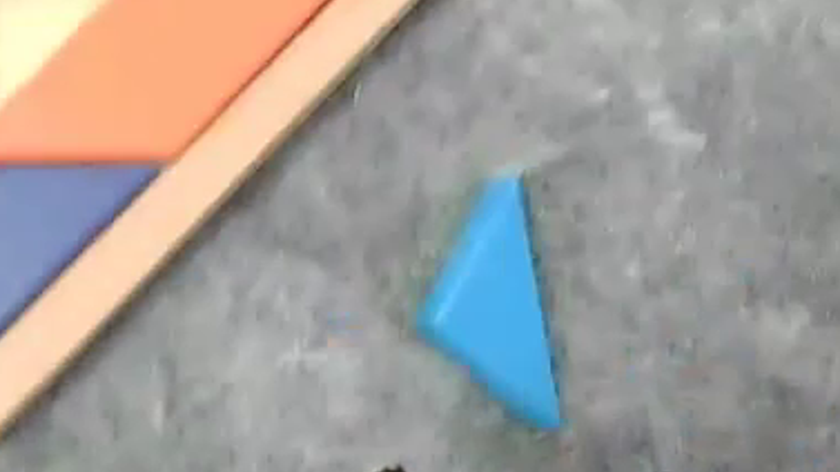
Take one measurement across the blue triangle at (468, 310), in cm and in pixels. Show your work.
Actual size ≈ 2.4 cm
Edges: (418, 319), (541, 298)
Size in the image = √((541 - 418)² + (319 - 298)²) = 125 px
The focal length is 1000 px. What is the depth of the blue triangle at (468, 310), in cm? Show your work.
Depth = focal length × actual size / size in the image = 1000 × 2.4 / 125 = 19.2 cm
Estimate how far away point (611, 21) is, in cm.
19.5
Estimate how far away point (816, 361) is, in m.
0.207
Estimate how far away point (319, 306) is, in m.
0.186
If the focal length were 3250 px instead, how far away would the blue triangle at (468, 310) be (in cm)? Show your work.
Depth = focal length × actual size / size in the image = 3250 × 2.4 / 125 = 62.4 cm
